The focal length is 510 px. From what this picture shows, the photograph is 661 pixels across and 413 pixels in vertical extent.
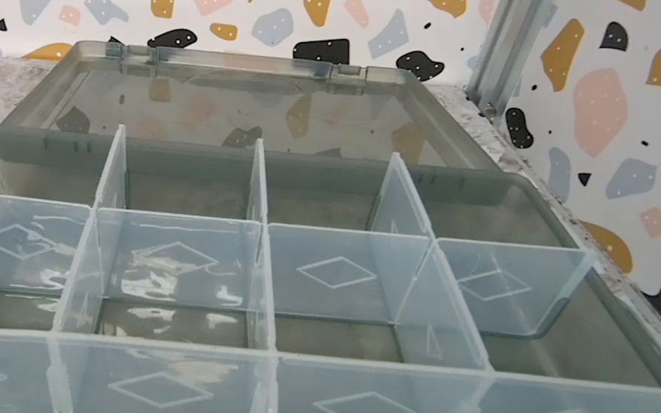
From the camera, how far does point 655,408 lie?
0.680 feet

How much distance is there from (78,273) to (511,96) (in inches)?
18.41

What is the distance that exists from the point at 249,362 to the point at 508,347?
15.8 cm

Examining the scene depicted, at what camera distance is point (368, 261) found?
0.823 feet

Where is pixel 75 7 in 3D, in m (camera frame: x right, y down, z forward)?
(-0.232, -0.171, 0.421)

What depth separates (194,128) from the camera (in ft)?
1.181

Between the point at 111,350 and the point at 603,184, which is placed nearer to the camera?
the point at 111,350

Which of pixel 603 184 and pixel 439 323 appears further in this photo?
pixel 603 184

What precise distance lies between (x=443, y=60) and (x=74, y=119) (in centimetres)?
36.6

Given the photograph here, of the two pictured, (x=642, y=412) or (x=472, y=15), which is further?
(x=472, y=15)

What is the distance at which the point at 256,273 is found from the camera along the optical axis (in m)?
0.228

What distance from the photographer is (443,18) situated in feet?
1.692

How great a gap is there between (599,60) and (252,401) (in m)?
0.394

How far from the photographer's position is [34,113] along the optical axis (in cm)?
31.6

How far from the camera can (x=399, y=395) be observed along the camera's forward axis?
0.626 ft

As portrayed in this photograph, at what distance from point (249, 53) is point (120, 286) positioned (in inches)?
12.07

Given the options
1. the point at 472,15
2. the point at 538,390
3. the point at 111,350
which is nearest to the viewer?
the point at 111,350

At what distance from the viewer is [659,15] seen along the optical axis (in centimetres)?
40.9

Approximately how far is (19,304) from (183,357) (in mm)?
113

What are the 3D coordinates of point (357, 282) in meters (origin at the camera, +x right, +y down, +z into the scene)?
(0.010, 0.034, 0.257)

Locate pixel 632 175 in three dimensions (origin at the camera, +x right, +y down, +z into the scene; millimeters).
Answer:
(208, -22, 426)

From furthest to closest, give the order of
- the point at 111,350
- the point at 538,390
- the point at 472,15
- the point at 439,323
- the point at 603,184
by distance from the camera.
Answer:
the point at 472,15
the point at 603,184
the point at 439,323
the point at 538,390
the point at 111,350

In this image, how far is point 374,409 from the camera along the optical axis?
196 millimetres
